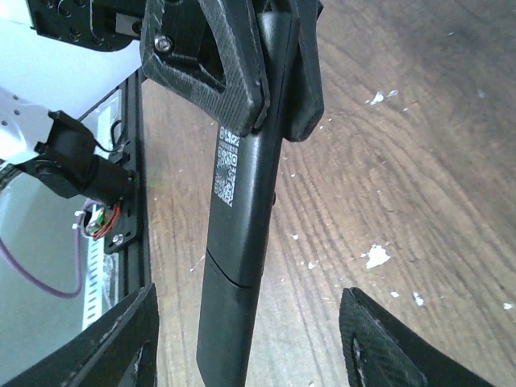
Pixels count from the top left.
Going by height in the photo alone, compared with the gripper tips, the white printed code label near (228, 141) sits higher.
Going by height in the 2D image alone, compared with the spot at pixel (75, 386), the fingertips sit higher.
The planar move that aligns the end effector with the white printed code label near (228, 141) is 1.2 centimeters left and 4.1 centimeters up.
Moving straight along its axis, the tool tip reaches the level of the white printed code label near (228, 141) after 3.8 centimeters.
